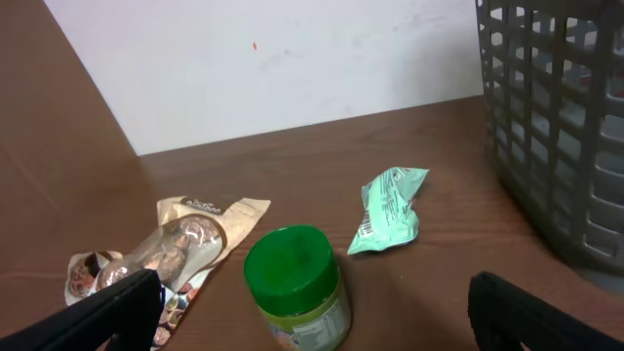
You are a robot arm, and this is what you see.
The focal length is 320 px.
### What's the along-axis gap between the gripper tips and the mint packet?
Around 171 mm to go.

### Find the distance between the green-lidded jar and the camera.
About 212 mm from the camera.

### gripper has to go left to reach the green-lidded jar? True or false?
true

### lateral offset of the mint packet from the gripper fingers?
Estimate: 69 mm to the right.

